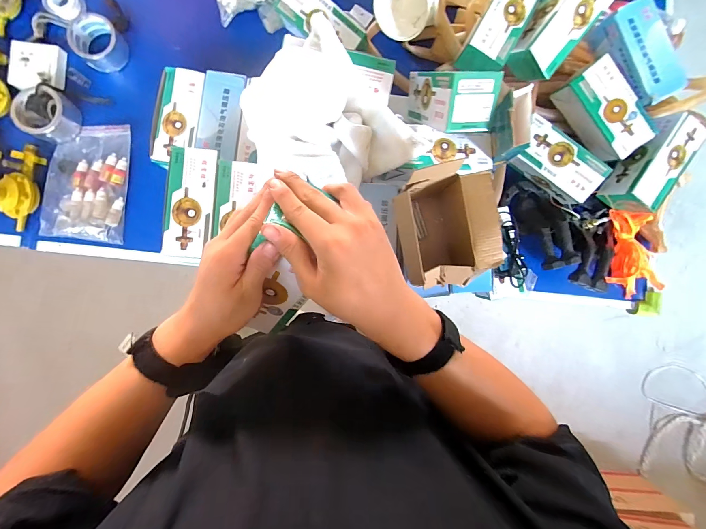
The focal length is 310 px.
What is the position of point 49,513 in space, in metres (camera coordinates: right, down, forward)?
(-0.226, 0.185, 0.230)

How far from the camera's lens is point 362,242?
24.1 cm

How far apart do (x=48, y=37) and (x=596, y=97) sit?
1.11 meters

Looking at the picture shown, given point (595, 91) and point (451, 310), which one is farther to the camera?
point (451, 310)

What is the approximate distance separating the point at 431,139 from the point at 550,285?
442 mm

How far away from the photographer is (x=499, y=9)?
55.5 cm

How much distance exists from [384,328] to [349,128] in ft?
1.08

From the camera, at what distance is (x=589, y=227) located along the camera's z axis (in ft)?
2.16

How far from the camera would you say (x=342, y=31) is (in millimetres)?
601

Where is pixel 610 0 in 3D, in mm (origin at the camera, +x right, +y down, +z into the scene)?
(457, -469, 548)

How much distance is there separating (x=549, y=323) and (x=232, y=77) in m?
1.50

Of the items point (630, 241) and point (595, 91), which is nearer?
point (595, 91)

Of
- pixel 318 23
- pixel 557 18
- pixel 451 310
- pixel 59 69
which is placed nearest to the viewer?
pixel 318 23

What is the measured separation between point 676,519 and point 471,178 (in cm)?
224.3

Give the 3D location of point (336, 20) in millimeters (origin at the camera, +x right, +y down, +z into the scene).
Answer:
(-33, -473, 600)

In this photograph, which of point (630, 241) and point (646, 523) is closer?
point (630, 241)

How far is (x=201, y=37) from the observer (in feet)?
2.25

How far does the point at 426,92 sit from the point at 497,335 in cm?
136.5

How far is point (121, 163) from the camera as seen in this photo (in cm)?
62.9

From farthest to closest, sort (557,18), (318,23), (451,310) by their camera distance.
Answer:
(451,310) > (557,18) > (318,23)

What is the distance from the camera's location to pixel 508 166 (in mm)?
658

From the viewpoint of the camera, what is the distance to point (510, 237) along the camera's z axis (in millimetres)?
591

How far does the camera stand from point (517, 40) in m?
0.56
